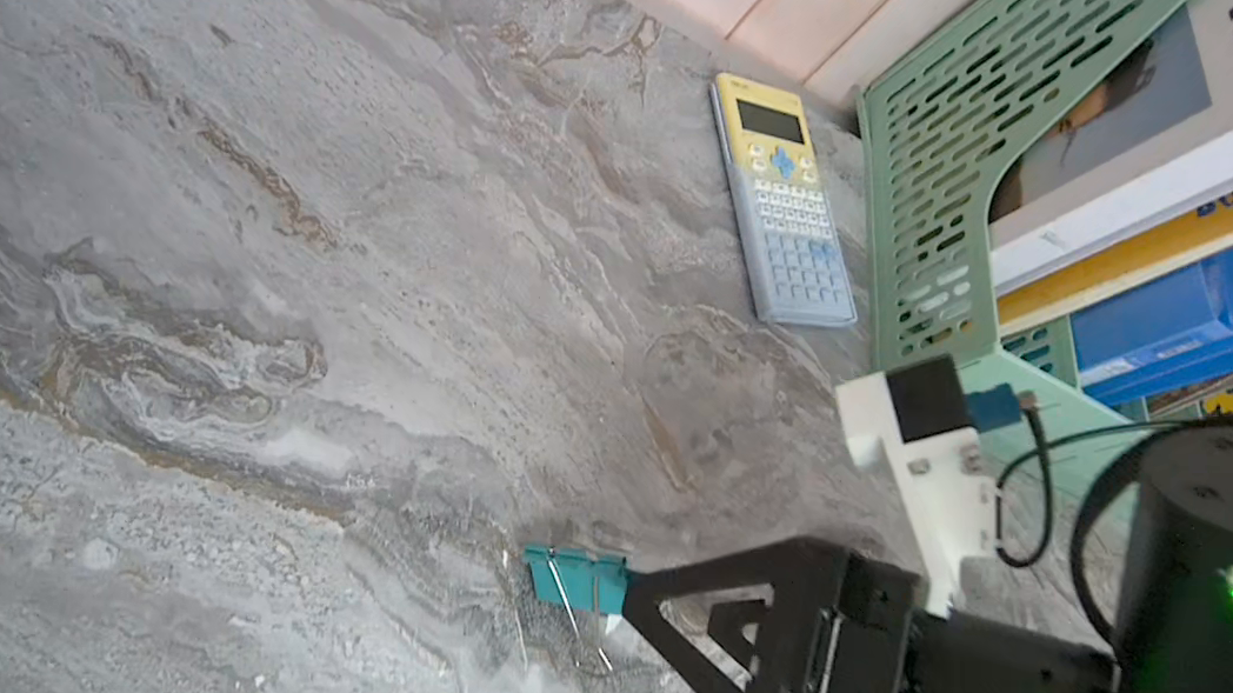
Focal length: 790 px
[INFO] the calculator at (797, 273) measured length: 6.3 in.
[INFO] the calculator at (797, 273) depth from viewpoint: 19.4 in.
